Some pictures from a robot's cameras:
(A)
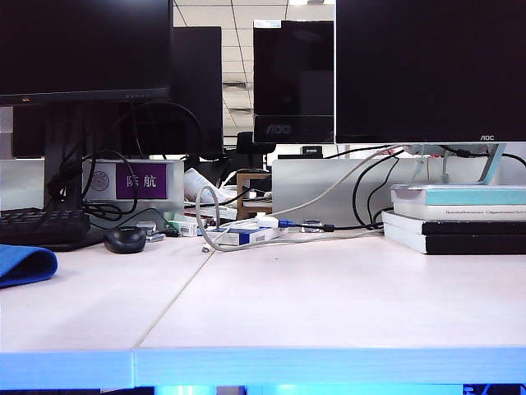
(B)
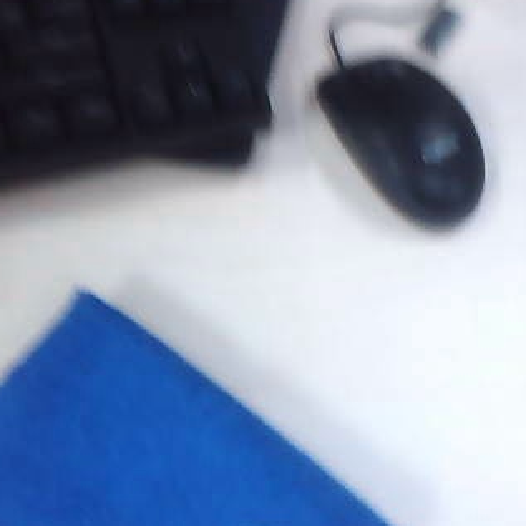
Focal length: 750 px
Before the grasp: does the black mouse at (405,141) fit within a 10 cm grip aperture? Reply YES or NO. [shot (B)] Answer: YES
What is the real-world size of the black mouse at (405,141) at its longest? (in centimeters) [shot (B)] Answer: The object referred to as the black mouse at (405,141) is roughly 10.3 cm long.
